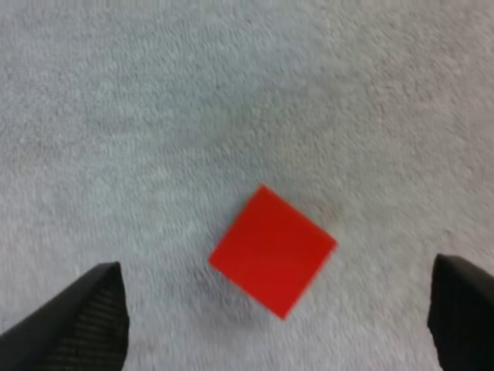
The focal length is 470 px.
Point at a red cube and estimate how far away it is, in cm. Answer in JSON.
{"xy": [272, 250], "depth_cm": 19.4}
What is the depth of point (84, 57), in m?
0.23
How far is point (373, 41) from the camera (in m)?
0.24
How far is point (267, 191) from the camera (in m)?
0.20
